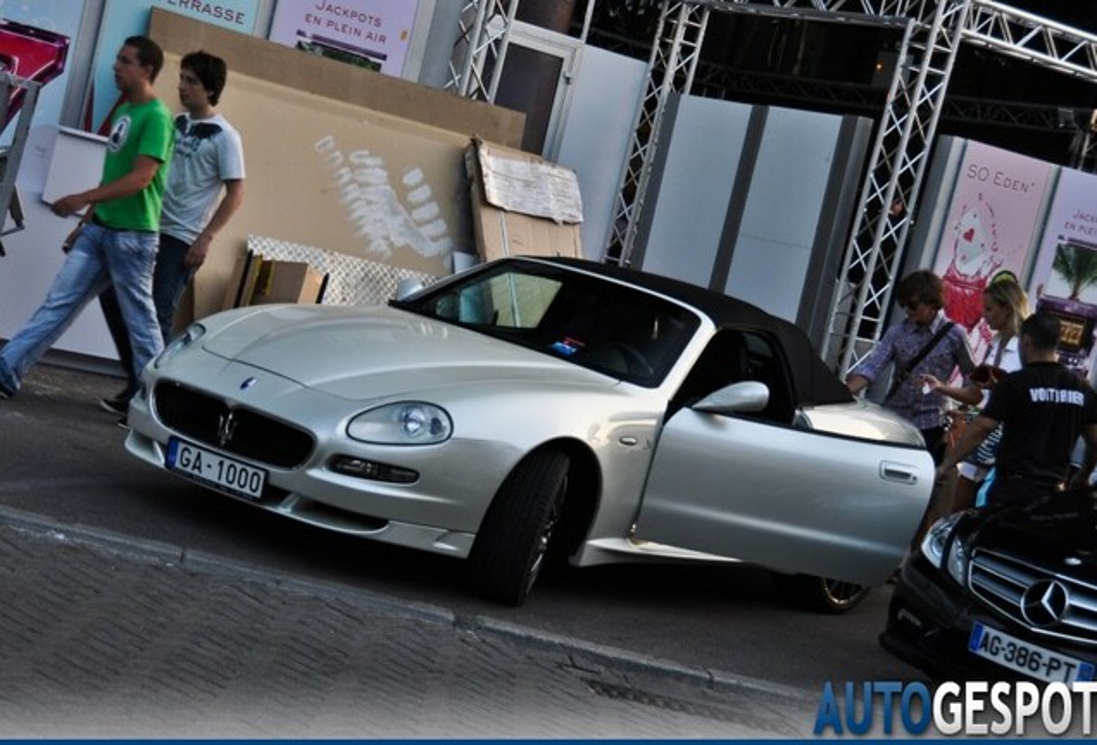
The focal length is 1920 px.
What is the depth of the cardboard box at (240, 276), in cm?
1178.9
